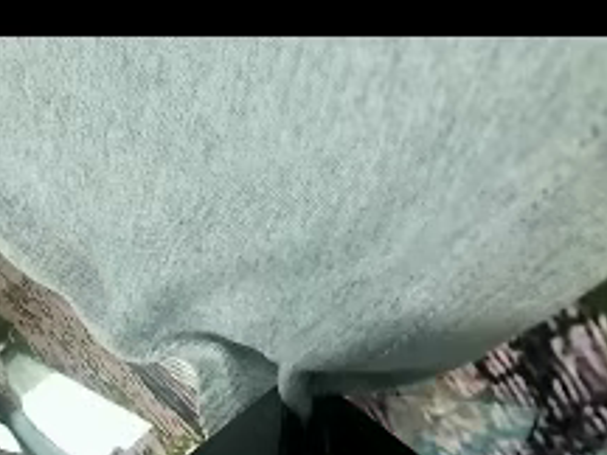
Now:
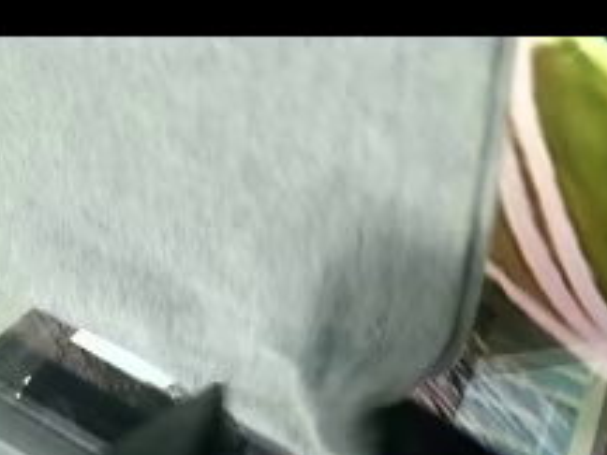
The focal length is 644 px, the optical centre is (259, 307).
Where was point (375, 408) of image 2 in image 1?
moved
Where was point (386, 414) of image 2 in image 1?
on the gripper
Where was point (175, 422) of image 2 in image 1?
on the gripper
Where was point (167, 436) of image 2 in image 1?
on the gripper
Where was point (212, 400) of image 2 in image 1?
on the gripper
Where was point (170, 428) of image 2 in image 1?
on the gripper
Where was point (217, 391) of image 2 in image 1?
on the gripper
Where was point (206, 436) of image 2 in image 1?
on the gripper
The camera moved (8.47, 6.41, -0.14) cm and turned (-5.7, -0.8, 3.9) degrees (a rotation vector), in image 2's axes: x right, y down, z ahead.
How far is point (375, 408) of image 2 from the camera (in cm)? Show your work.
Same point in image 1: it moved, so can't triangulate
Depth: about 14.6 cm
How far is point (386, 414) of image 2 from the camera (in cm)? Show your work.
Same point in image 1: it moves with the camera, so can't triangulate
Depth: about 14.7 cm
